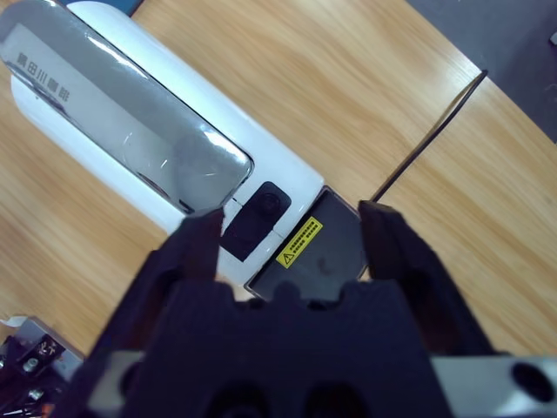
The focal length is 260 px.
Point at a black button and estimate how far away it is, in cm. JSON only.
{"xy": [259, 213], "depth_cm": 15.1}
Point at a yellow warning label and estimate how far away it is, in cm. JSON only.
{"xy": [298, 243], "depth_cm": 20.4}
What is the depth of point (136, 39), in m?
0.157
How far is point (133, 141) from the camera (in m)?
0.147
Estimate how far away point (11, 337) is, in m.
0.348
